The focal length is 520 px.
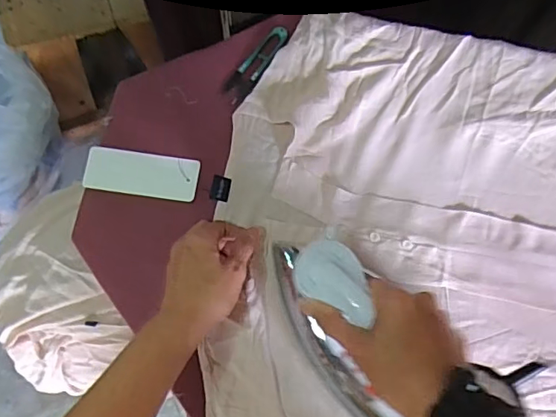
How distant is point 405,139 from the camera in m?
0.560

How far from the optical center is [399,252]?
0.531 metres

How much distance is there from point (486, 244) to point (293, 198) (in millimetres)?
203

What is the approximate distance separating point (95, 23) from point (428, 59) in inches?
26.14

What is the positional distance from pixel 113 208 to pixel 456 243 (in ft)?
1.167

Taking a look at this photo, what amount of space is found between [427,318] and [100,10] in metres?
0.855

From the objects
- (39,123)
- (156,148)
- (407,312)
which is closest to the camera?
(407,312)

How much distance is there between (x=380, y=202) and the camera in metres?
0.543

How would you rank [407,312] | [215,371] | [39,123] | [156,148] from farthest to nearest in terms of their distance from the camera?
[39,123]
[156,148]
[215,371]
[407,312]

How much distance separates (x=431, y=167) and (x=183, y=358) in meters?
0.318

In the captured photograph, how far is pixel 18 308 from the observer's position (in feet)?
2.586

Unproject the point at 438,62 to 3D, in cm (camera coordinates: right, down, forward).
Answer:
(17.7, -16.2, 57.7)

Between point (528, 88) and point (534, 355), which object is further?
point (528, 88)

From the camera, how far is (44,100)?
108.9 centimetres

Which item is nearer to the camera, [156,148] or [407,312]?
[407,312]

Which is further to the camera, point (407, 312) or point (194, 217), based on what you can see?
point (194, 217)

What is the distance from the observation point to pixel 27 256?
0.813m

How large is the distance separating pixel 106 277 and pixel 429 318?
33.1cm

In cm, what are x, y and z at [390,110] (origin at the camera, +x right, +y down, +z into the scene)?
(12.2, -10.6, 56.5)

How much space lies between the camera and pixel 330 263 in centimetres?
42.1

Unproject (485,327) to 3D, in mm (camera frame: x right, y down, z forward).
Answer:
(203, 116, 512)

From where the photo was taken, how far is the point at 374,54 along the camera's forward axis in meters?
0.577

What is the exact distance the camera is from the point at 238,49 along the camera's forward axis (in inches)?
22.98
